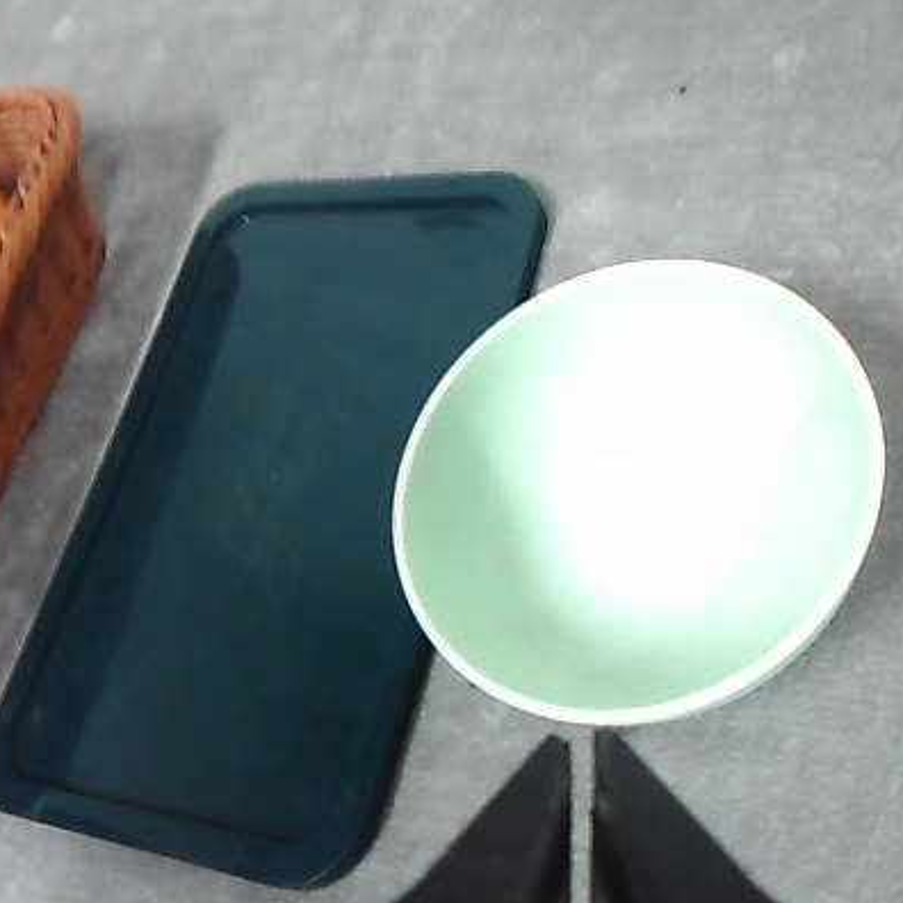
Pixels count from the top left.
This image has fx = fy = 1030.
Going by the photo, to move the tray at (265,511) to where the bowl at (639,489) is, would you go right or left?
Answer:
right
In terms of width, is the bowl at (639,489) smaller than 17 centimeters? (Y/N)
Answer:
Y.
